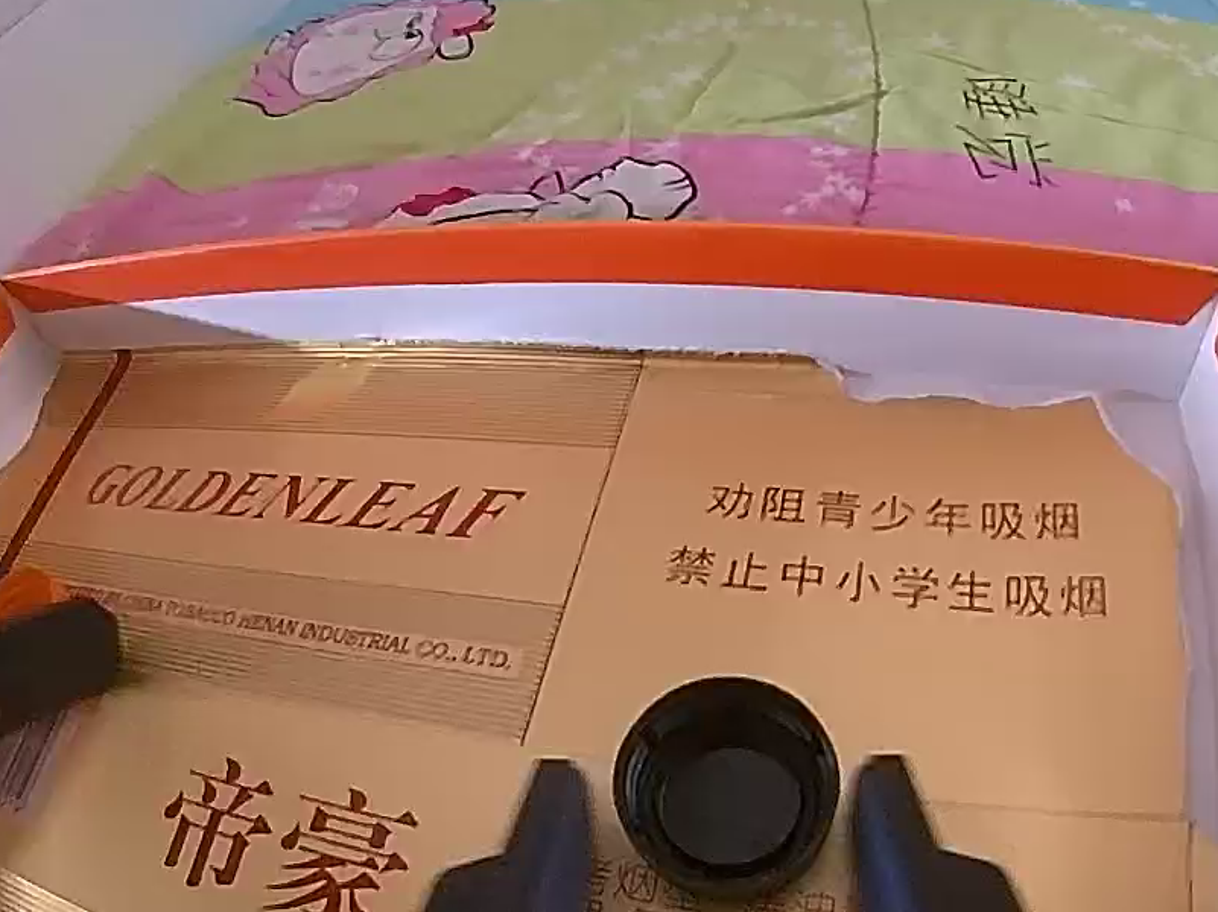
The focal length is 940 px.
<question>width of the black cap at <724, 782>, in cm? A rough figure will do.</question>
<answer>Probably around 3 cm.</answer>
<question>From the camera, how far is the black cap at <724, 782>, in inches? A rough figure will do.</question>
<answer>I'd say 5 in.</answer>
